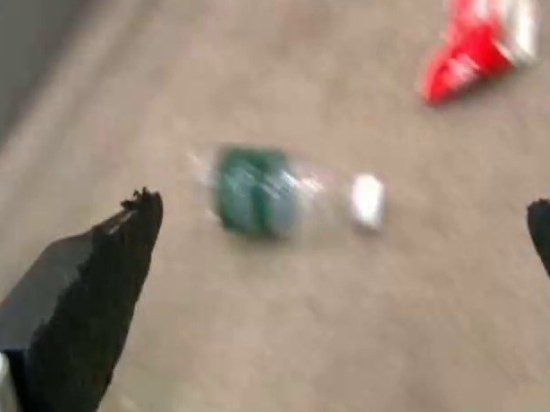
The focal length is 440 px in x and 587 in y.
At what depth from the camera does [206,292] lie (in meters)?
0.409

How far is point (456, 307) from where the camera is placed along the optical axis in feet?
0.999

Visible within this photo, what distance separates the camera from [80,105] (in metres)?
0.720

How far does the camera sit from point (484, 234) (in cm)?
32.5

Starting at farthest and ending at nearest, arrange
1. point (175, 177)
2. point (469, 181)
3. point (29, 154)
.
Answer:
point (29, 154), point (175, 177), point (469, 181)

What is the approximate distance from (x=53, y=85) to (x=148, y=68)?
22.6 cm

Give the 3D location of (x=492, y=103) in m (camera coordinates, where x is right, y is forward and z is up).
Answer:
(0.202, 0.389, 0.072)

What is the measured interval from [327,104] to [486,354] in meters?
0.270

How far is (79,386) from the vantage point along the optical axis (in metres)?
0.089

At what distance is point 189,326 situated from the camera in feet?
1.297

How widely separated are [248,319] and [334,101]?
0.692 feet

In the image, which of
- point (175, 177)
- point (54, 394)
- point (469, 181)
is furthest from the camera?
point (175, 177)

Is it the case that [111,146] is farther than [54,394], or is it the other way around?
[111,146]

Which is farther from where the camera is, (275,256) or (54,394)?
(275,256)

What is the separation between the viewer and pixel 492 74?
407mm

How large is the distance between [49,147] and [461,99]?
59.1 centimetres

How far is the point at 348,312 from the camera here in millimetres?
339

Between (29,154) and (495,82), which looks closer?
(495,82)

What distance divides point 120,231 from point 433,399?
240mm

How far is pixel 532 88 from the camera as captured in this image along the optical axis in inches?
14.92

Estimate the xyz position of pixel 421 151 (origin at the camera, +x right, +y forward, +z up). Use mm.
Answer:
(136, 393, 38)

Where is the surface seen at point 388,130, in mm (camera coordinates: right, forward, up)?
(113, 423, 56)

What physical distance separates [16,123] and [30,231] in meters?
0.271
